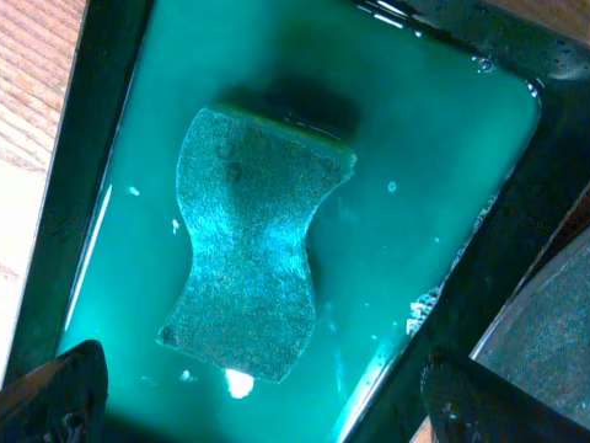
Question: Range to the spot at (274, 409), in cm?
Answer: It's 22.7 cm away.

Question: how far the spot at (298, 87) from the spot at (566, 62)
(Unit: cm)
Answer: Estimated: 10.0 cm.

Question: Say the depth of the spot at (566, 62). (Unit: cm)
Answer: Somewhere near 15.0 cm.

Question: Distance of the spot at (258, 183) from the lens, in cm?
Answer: Looks like 16.1 cm.

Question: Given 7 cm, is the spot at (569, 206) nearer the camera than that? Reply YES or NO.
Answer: NO.

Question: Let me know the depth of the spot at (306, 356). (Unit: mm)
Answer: It's roughly 216 mm from the lens.

